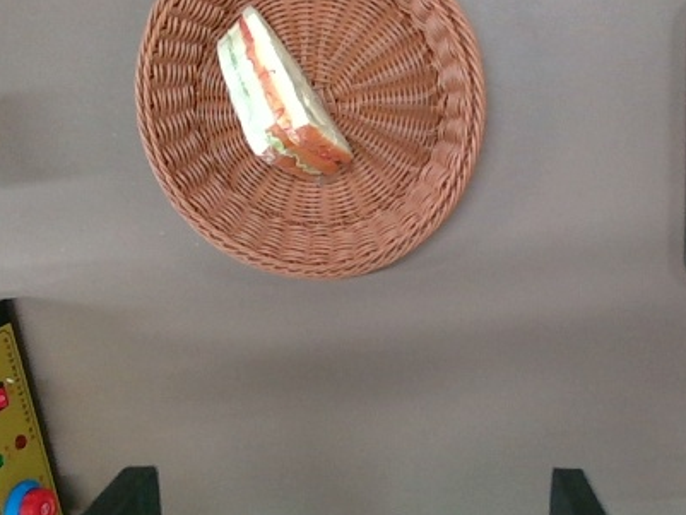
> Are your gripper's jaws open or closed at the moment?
Open, spread apart
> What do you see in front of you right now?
A sandwich lies in a brown wicker basket on a plain grey surface, with part of a yellow panel with red and blue parts at the left edge and two dark gripper tips at the bottom.
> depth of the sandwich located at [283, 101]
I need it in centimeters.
50.2cm.
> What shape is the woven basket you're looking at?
The basket is round.
